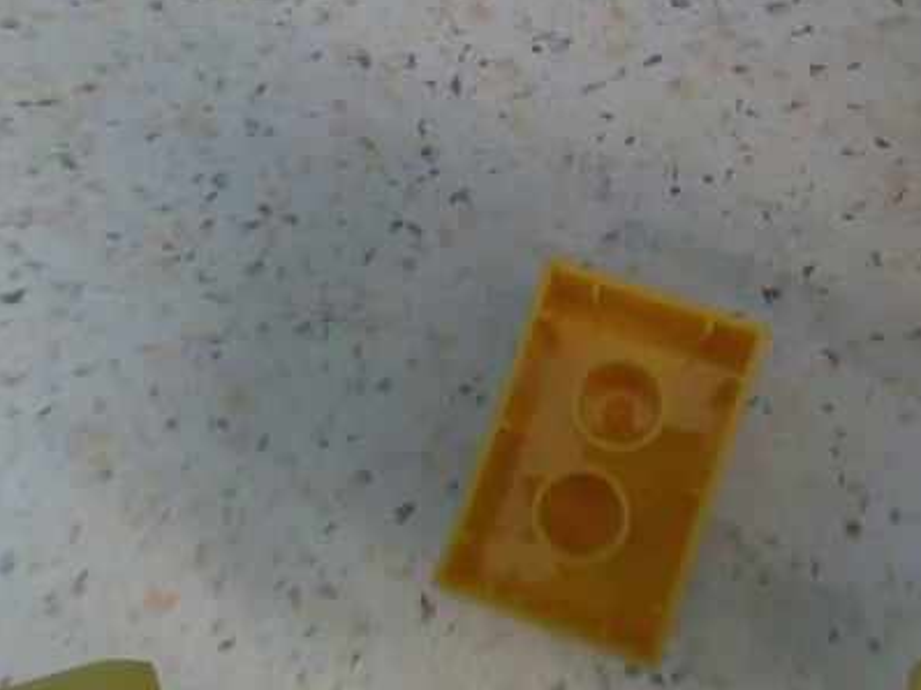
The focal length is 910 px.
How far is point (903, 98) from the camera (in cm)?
14.7
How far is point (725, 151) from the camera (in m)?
0.148
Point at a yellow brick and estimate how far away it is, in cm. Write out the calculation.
Location: (600, 459)
Edges: (546, 626), (656, 294)
Apparent span = √((656 − 546)² + (626 − 294)²) = 350 px
True span ≈ 4.8 cm
Depth = focal length × true span / apparent span = 910 × 4.8 / 350 = 12.5 cm
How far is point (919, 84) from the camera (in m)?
0.146
